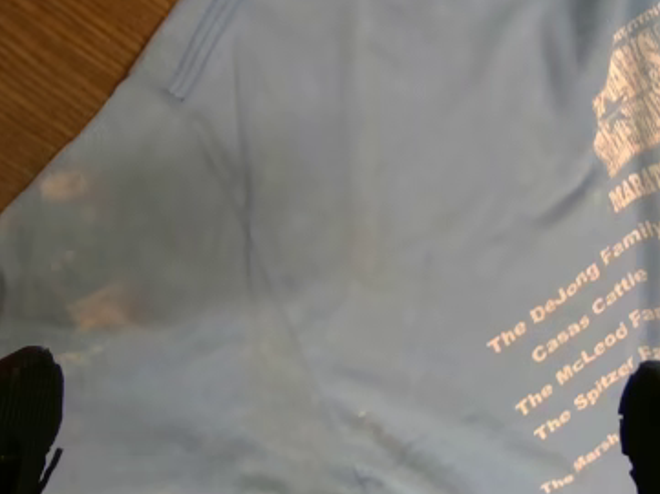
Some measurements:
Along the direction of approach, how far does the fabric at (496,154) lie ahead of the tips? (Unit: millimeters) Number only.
185

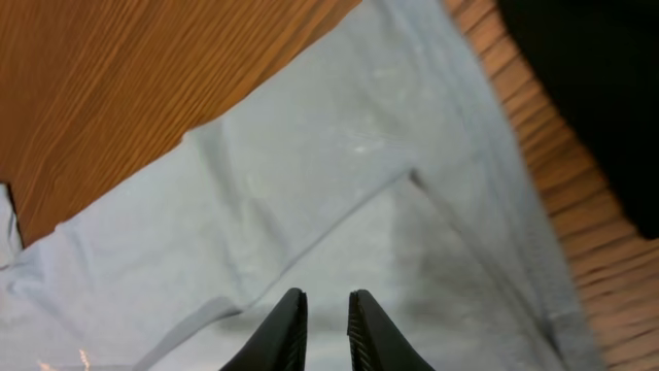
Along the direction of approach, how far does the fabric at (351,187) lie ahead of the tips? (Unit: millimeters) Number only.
79

